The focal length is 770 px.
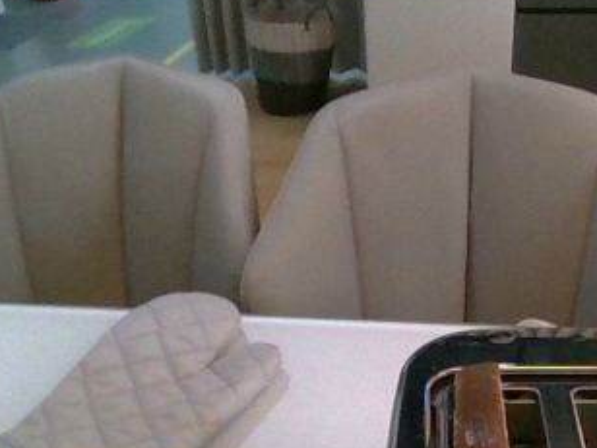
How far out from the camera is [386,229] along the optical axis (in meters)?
0.882

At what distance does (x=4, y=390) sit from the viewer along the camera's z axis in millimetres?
699

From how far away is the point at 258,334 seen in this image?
0.754 meters

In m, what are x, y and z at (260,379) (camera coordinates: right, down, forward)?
(-0.031, 0.130, 0.646)

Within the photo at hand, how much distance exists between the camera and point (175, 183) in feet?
3.191

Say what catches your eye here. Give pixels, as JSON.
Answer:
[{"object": "bread", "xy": [477, 417]}]

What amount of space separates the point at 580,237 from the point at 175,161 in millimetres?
486

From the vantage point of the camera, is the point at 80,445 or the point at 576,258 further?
the point at 576,258

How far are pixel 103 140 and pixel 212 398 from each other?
498mm

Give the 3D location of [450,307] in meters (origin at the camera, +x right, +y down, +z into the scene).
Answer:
(0.179, 0.098, 0.893)

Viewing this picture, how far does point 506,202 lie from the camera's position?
2.847 feet

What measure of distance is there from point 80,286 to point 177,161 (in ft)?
0.756

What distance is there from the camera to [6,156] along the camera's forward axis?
3.393ft

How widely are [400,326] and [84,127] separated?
49.8 centimetres

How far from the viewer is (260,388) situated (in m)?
0.645

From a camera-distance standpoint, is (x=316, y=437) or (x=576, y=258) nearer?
(x=316, y=437)

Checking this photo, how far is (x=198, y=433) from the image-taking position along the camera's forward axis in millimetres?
584

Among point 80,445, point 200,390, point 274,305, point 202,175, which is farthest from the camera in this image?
point 202,175
